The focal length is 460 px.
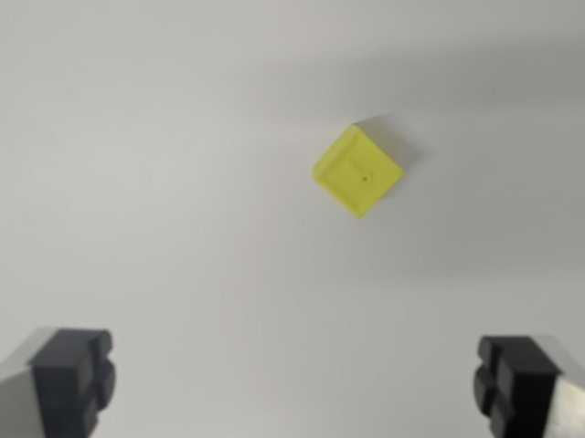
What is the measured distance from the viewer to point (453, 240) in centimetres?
44.1

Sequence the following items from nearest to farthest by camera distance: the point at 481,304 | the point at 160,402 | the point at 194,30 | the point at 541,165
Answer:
the point at 194,30 → the point at 541,165 → the point at 481,304 → the point at 160,402

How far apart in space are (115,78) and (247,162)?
0.134 m

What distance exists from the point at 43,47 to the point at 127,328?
0.884 feet

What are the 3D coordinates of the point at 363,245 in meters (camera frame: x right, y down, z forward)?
(0.061, 0.024, 0.443)

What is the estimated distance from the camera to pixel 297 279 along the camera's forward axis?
0.452 metres

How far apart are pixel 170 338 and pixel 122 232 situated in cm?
11.7

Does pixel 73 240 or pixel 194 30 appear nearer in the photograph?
pixel 194 30

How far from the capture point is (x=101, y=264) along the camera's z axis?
45.0cm

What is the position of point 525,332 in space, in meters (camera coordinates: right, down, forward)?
(0.223, 0.112, 0.463)

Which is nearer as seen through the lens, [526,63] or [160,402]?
[526,63]

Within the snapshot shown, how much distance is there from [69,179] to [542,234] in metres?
0.444

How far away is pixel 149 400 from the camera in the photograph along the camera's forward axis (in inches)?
19.14

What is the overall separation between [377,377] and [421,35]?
0.330 metres

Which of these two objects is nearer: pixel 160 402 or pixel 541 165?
pixel 541 165

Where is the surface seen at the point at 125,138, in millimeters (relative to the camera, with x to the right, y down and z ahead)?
(-157, -74, 420)

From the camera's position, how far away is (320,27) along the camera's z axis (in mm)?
395

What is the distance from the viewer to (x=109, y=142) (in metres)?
0.421

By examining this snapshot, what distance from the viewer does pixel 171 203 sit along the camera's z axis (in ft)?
1.425

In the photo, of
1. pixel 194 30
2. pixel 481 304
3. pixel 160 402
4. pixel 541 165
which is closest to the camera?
pixel 194 30

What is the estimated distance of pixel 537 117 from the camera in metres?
0.412

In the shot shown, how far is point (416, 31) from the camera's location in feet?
1.298

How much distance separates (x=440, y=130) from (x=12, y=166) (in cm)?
39.0
